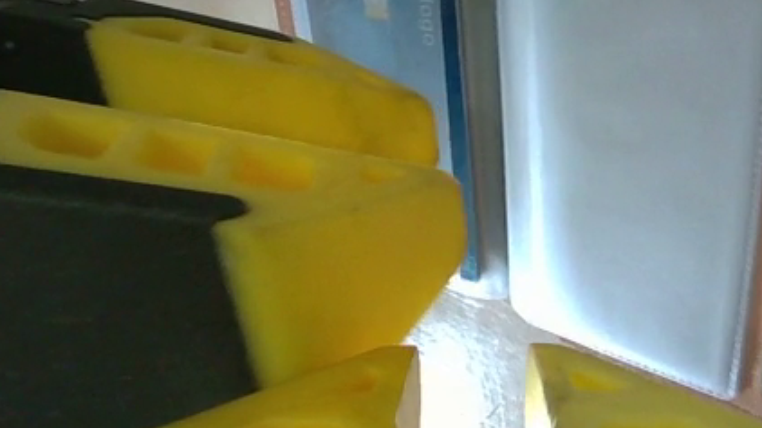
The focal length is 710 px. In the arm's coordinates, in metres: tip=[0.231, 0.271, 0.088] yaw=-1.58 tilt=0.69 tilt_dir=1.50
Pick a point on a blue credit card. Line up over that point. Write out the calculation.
Blue credit card: at (381, 9)
Spot straight below the gripper: (702, 176)
Error right in the image ≈ -0.080 m
Error up in the image ≈ 0.023 m
Image right, in the arm's axes = (cos(yaw), sin(yaw)) = (cos(-1.58), sin(-1.58)) = (-0.009, -1.000)
Image up, in the arm's axes = (-sin(yaw), cos(yaw)) = (1.000, -0.009)
Move = error right × image right + error up × image up = -0.080 × (-0.009, -1.000) + 0.023 × (1.000, -0.009) = (0.024, 0.080) m
Goal = tip + move = (0.231, 0.271) + (0.024, 0.080) = (0.255, 0.351) m
Length of the move = √(0.024² + 0.080²) = 0.084 m
Lined up already (within 0.02 m)? 0.084 ≥ 0.02, so no
